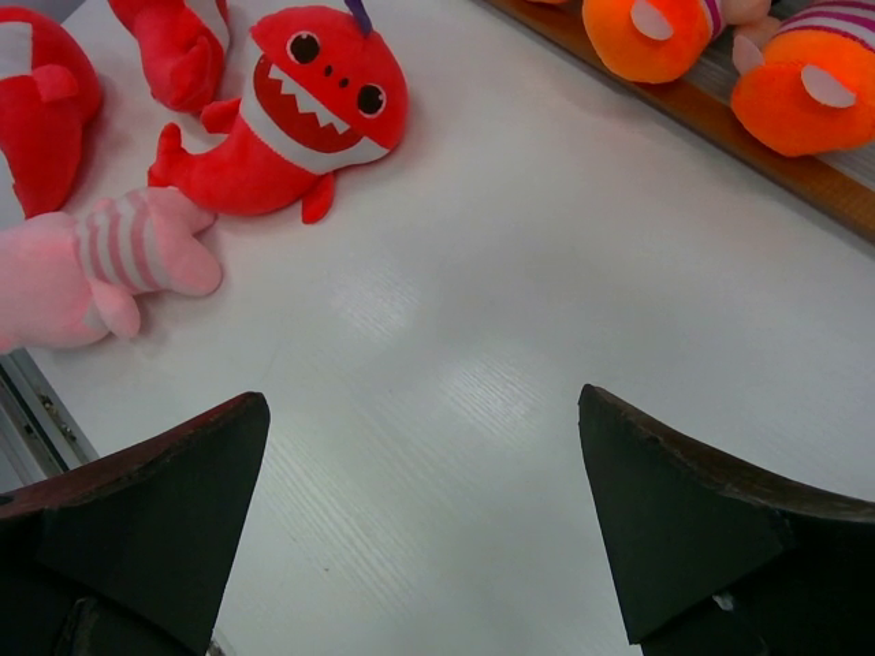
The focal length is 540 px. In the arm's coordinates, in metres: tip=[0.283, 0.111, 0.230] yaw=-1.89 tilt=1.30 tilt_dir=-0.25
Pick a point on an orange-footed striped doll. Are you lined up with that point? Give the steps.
Orange-footed striped doll: at (803, 96)
Where the gripper would land, going straight down: (510, 494)
Offset right in the image: about 0.178 m
Offset up in the image: about 0.184 m
Image right, in the arm's axes = (cos(yaw), sin(yaw)) = (cos(-1.89), sin(-1.89)) = (-0.314, -0.949)
Image up, in the arm's axes = (-sin(yaw), cos(yaw)) = (0.949, -0.314)
Move = offset right * image right + offset up * image up = 0.178 * (-0.314, -0.949) + 0.184 * (0.949, -0.314) = (0.119, -0.227) m
Target = tip + move = (0.283, 0.111) + (0.119, -0.227) = (0.402, -0.116) m
Distance to move = sqrt(0.119^2 + (-0.227)^2) = 0.256 m
Lined up (within 0.02 m)? 0.256 >= 0.02, so no
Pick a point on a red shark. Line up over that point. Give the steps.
Red shark: at (320, 110)
Where the gripper would land, going straight down: (510, 494)
Offset right in the image: about -0.112 m
Offset up in the image: about 0.260 m
Image right, in the arm's axes = (cos(yaw), sin(yaw)) = (cos(-1.89), sin(-1.89)) = (-0.314, -0.949)
Image up, in the arm's axes = (-sin(yaw), cos(yaw)) = (0.949, -0.314)
Move = offset right * image right + offset up * image up = -0.112 * (-0.314, -0.949) + 0.260 * (0.949, -0.314) = (0.282, 0.025) m
Target = tip + move = (0.283, 0.111) + (0.282, 0.025) = (0.565, 0.136) m
Distance to move = sqrt(0.282^2 + 0.025^2) = 0.283 m
Lined up before the move (within 0.02 m)? 0.283 >= 0.02, so no
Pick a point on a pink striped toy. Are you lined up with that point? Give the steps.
Pink striped toy: at (74, 274)
Where the gripper would land, going straight down: (510, 494)
Offset right in the image: about -0.310 m
Offset up in the image: about 0.161 m
Image right, in the arm's axes = (cos(yaw), sin(yaw)) = (cos(-1.89), sin(-1.89)) = (-0.314, -0.949)
Image up, in the arm's axes = (-sin(yaw), cos(yaw)) = (0.949, -0.314)
Move = offset right * image right + offset up * image up = -0.310 * (-0.314, -0.949) + 0.161 * (0.949, -0.314) = (0.250, 0.244) m
Target = tip + move = (0.283, 0.111) + (0.250, 0.244) = (0.533, 0.355) m
Distance to move = sqrt(0.250^2 + 0.244^2) = 0.349 m
Lined up (within 0.02 m)? 0.349 >= 0.02, so no
